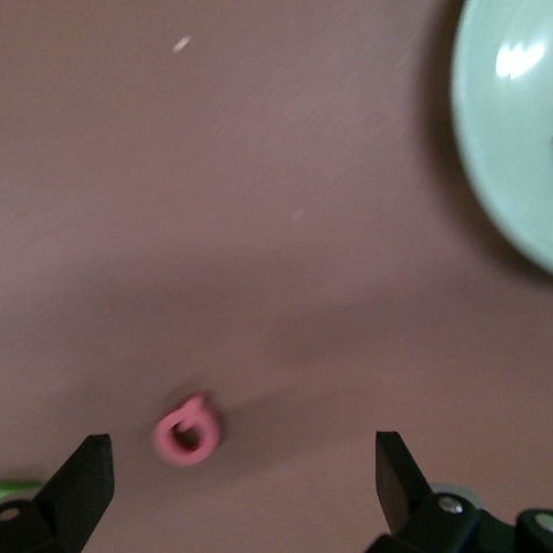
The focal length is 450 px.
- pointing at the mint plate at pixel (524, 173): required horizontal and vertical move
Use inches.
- Right 5.3 inches; up 4.1 inches
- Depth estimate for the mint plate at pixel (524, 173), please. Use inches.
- Roughly 8.5 inches
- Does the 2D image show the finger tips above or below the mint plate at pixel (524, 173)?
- Below
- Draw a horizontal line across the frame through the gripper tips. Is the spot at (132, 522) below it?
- Yes
